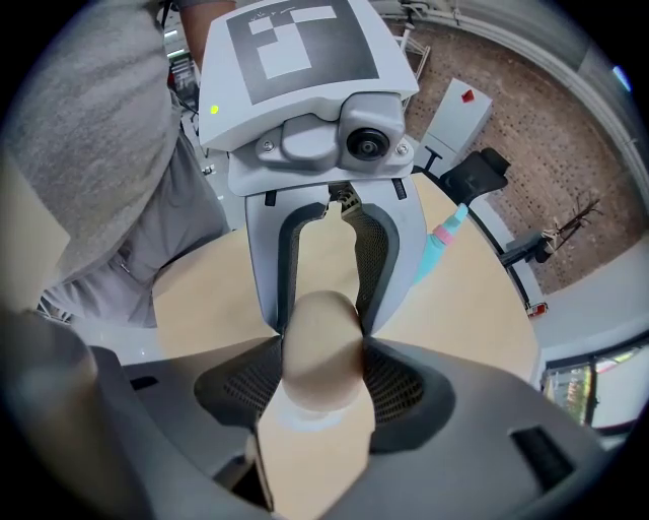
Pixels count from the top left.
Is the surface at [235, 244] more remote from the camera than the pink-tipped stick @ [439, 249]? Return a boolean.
true

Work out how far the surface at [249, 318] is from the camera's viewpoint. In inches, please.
around 10.0 inches

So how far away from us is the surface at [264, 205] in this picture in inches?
around 3.7 inches

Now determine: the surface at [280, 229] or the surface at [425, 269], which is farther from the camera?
the surface at [425, 269]

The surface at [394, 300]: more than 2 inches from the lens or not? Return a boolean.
true

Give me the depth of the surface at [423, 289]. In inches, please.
around 12.4 inches

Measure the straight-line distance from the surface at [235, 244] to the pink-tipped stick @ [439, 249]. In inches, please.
around 14.9 inches

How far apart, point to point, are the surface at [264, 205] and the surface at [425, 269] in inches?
around 9.3 inches

